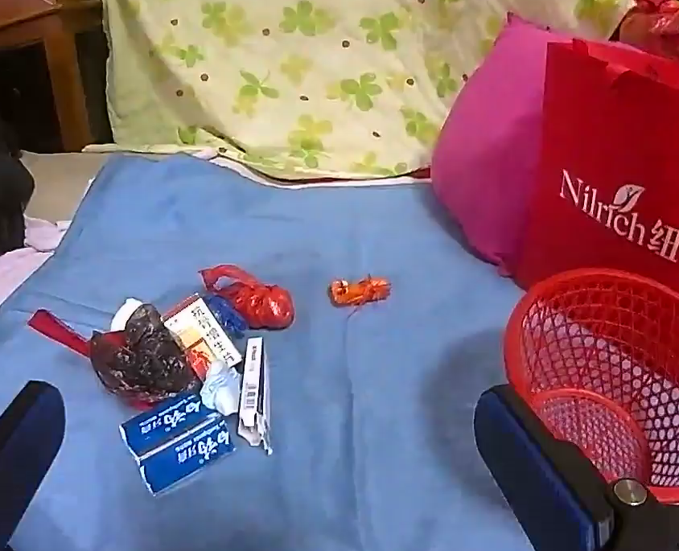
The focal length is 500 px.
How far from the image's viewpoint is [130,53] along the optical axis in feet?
3.049

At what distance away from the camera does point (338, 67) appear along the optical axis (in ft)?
3.050

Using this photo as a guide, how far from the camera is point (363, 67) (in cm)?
92.7

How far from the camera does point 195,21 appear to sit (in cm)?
88.8

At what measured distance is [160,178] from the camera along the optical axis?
808mm

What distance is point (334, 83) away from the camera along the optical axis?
3.104 ft

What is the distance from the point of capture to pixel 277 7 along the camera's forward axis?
879mm

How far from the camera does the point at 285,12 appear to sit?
88.3 centimetres

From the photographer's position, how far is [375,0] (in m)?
0.859
